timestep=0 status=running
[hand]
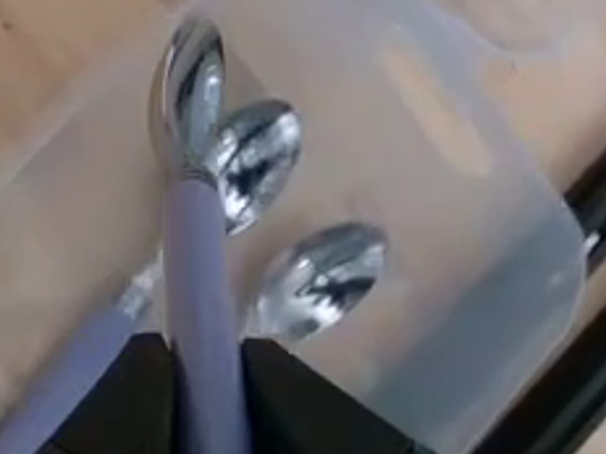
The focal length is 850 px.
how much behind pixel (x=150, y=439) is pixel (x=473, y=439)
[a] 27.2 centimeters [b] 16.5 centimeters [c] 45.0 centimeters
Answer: [a] 27.2 centimeters
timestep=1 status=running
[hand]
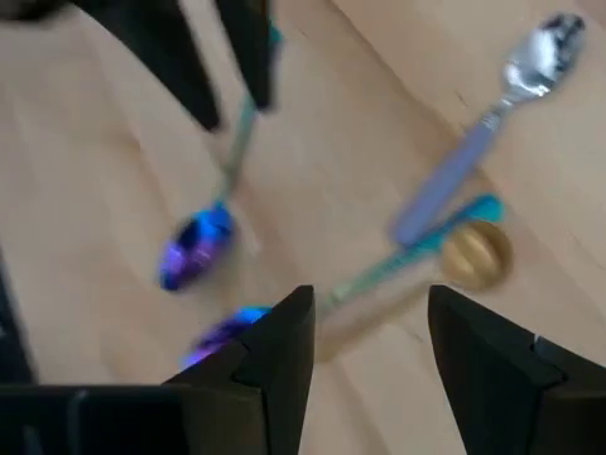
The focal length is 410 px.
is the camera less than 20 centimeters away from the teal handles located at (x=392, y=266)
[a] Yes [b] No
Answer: [b] No
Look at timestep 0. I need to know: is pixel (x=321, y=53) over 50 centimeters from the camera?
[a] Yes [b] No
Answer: [b] No
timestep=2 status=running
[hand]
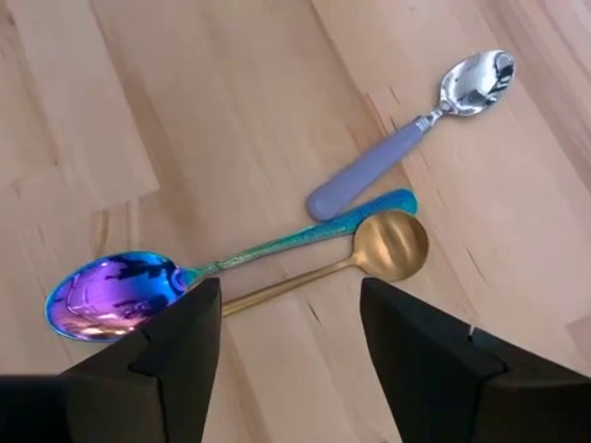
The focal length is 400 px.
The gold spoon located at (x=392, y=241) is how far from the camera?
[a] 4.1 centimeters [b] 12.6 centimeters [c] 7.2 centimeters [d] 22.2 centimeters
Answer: [d] 22.2 centimeters
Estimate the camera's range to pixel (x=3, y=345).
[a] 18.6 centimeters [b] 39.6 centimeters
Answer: [a] 18.6 centimeters
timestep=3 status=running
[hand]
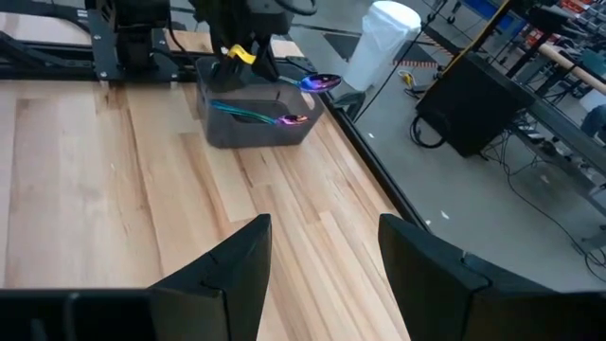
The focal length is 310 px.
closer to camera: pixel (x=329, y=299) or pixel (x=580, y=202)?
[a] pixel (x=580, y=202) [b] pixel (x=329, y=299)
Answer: [b] pixel (x=329, y=299)
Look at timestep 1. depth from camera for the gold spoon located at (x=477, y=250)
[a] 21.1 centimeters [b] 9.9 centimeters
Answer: [a] 21.1 centimeters
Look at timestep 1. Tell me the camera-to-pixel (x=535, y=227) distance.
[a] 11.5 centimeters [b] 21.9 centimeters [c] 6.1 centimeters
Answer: [b] 21.9 centimeters
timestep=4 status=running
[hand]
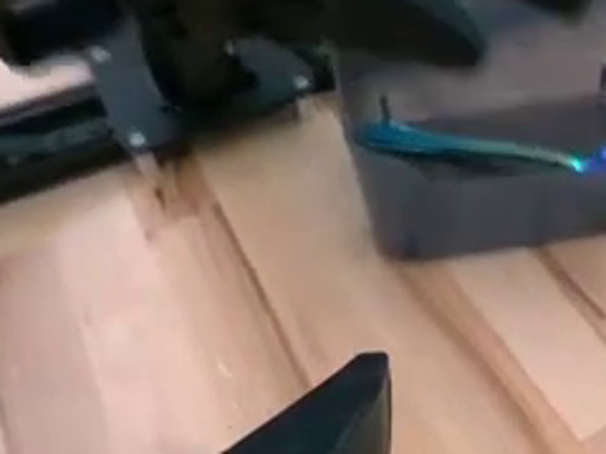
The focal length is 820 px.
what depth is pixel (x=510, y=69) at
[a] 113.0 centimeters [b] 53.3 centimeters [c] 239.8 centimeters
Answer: [b] 53.3 centimeters
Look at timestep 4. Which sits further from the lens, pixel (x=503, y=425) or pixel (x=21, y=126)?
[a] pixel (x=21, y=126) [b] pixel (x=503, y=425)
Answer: [a] pixel (x=21, y=126)
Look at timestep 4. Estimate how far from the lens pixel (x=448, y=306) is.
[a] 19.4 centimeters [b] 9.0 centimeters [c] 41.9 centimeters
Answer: [c] 41.9 centimeters
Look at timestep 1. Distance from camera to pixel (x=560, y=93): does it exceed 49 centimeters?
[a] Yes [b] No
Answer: [b] No
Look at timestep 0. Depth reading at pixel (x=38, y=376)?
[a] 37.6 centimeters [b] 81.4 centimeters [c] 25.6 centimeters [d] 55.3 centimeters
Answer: [c] 25.6 centimeters
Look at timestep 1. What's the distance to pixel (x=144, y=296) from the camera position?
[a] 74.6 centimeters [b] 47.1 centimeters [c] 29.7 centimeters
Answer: [c] 29.7 centimeters
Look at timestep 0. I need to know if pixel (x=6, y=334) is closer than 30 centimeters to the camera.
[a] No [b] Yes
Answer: [b] Yes
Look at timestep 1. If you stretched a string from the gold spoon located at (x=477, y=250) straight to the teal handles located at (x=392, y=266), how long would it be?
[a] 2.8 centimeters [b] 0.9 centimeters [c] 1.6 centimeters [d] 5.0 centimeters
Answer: [d] 5.0 centimeters
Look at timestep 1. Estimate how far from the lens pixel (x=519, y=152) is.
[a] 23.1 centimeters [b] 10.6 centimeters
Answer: [a] 23.1 centimeters
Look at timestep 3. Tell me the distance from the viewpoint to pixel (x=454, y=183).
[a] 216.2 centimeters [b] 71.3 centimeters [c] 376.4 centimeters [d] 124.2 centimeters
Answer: [a] 216.2 centimeters
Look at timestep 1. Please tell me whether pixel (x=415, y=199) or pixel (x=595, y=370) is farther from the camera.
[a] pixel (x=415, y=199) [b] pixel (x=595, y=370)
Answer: [a] pixel (x=415, y=199)
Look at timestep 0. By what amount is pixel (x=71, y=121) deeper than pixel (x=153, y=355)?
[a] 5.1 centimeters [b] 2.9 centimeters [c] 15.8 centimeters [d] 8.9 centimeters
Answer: [c] 15.8 centimeters
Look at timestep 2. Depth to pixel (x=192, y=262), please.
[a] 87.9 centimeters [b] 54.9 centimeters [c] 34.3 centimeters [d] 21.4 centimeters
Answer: [d] 21.4 centimeters
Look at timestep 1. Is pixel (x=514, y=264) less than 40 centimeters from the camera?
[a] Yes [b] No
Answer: [a] Yes
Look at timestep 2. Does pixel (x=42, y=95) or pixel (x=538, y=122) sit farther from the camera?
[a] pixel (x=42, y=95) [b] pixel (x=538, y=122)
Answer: [b] pixel (x=538, y=122)
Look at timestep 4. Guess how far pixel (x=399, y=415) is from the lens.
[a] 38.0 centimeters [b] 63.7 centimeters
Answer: [a] 38.0 centimeters
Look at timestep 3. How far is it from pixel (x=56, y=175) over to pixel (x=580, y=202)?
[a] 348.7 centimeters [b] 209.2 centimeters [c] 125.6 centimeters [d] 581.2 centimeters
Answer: [a] 348.7 centimeters
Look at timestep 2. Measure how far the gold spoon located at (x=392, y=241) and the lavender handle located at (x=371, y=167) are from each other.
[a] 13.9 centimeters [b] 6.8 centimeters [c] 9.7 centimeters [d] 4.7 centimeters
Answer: [d] 4.7 centimeters
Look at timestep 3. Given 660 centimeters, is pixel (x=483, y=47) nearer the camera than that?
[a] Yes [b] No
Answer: [a] Yes
